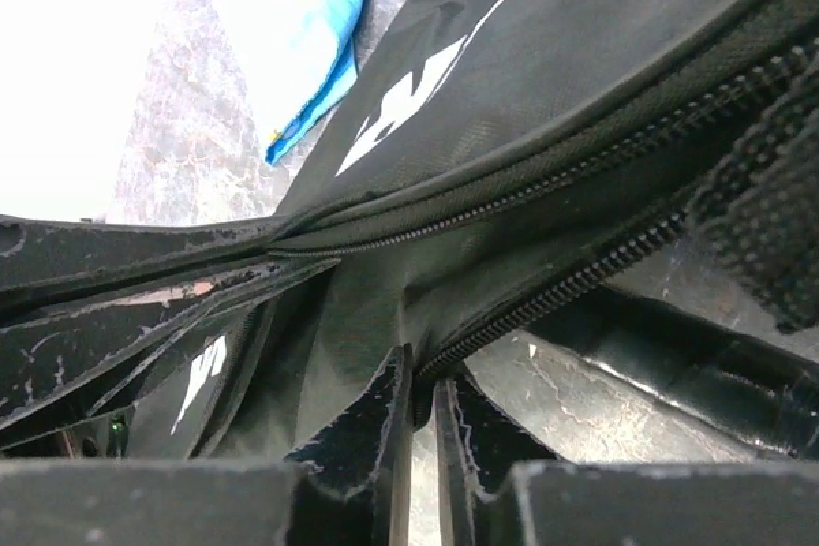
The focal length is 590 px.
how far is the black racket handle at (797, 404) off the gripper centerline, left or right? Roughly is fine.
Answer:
The side offset from the fingertips to the black racket handle at (797, 404) works out to 8 centimetres right.
